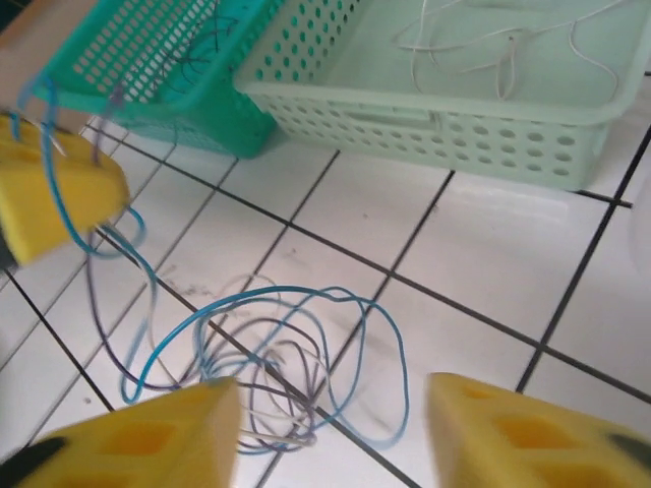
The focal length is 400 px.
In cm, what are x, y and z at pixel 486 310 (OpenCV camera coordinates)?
(9.7, 3.7, 23.9)

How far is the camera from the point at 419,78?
34.1 centimetres

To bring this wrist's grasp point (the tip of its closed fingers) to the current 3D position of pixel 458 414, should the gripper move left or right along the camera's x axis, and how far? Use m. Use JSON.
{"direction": "right", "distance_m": 0.022}

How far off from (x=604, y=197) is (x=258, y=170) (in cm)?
26.9

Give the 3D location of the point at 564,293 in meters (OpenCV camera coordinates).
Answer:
(0.136, 0.026, 0.227)

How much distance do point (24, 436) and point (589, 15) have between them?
567 millimetres

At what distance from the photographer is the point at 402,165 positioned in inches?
12.22

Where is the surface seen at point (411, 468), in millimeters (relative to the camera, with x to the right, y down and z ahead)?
(47, 121, 219)

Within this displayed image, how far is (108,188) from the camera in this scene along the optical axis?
0.142 meters

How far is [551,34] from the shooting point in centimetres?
30.6

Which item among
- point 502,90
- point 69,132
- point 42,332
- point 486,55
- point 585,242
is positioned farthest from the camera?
point 42,332

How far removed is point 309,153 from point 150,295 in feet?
0.622

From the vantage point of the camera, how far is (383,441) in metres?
0.230

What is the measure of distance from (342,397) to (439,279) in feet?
0.319

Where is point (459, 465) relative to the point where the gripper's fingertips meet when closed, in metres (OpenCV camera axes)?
(0.022, 0.005, -0.020)

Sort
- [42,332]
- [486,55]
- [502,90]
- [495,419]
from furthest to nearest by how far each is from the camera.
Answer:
[42,332] > [486,55] > [502,90] > [495,419]

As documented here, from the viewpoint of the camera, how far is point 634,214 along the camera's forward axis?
0.231 metres

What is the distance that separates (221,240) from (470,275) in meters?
0.209

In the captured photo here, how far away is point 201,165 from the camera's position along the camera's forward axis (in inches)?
16.10

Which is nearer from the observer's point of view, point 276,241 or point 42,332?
point 276,241

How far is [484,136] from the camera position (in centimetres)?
23.5

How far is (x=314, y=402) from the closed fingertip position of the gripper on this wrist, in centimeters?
17.5

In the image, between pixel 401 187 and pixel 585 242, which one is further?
pixel 401 187

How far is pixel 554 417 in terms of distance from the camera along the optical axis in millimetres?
69

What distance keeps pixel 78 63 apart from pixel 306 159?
282 millimetres

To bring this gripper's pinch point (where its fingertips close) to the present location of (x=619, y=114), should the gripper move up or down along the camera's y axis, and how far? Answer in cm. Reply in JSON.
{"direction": "up", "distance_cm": 9.3}

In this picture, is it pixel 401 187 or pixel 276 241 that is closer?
pixel 401 187
